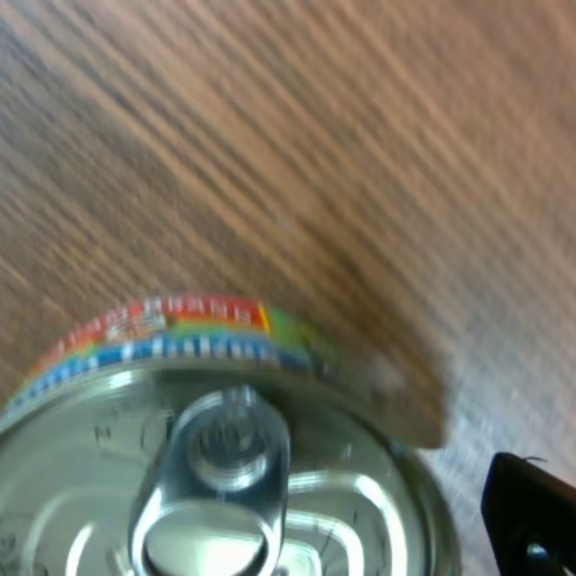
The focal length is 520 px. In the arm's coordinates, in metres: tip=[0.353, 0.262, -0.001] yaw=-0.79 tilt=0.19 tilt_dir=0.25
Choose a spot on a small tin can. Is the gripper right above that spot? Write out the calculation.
Small tin can: pixel (186, 453)
Spot straight below the gripper: (228, 449)
Offset right in the image ≈ -0.008 m
Offset up in the image ≈ 0.018 m
Image right, in the arm's axes = (cos(yaw), sin(yaw)) = (cos(-0.79), sin(-0.79)) = (0.704, -0.710)
Image up, in the arm's axes = (-sin(yaw), cos(yaw)) = (0.710, 0.704)
Move = offset right × image right + offset up × image up = -0.008 × (0.704, -0.710) + 0.018 × (0.710, 0.704) = (0.007, 0.018) m
Target = tip + move = (0.353, 0.262) + (0.007, 0.018) = (0.360, 0.280) m
Length of the move = √(0.007² + 0.018²) = 0.019 m
Lined up (within 0.02 m)? 0.019 < 0.02, so yes
